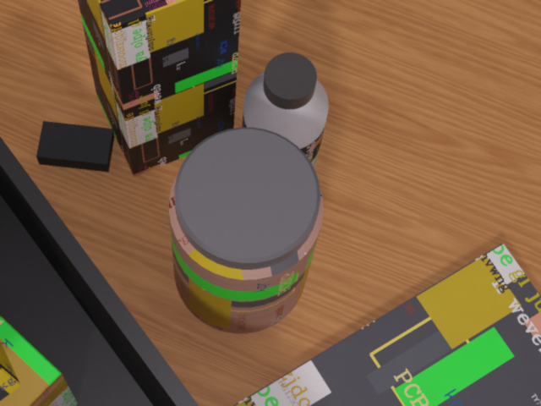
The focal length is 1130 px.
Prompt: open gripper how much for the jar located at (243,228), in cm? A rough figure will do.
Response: 8

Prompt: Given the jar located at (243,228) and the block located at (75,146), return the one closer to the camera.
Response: jar

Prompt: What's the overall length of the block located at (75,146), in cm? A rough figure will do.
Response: 5

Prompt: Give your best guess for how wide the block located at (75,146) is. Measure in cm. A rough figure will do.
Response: 3

